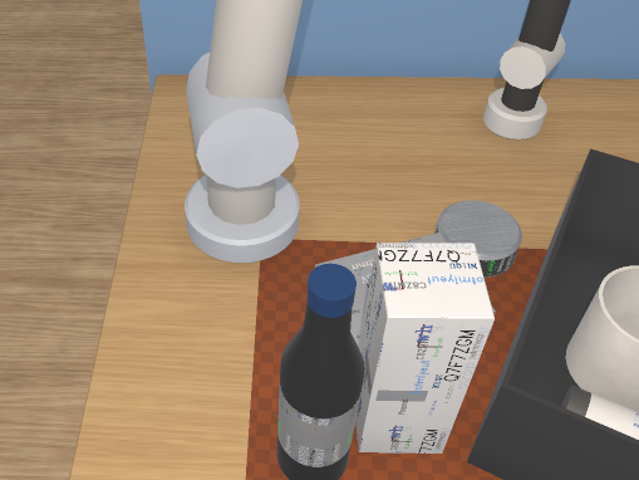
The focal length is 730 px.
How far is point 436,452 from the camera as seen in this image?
24.92 inches

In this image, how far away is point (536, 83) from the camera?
863 mm

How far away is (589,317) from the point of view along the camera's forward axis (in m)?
0.66

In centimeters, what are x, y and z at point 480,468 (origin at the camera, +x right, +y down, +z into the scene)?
(13.2, 18.9, 62.8)

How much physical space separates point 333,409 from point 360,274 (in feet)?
0.73

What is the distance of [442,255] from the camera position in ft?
1.73

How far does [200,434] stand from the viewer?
2.063 ft

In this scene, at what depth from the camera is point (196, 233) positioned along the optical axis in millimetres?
753

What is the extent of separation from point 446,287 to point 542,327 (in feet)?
0.85

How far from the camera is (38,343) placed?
1556mm

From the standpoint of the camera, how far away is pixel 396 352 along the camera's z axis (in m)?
0.52

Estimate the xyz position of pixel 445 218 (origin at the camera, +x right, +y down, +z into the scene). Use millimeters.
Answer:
(129, -23, 778)

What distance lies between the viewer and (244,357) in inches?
26.98

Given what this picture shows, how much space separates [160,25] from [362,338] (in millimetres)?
544

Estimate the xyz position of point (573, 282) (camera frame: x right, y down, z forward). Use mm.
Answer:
(254, 42, 772)

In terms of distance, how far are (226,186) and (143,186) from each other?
164 mm
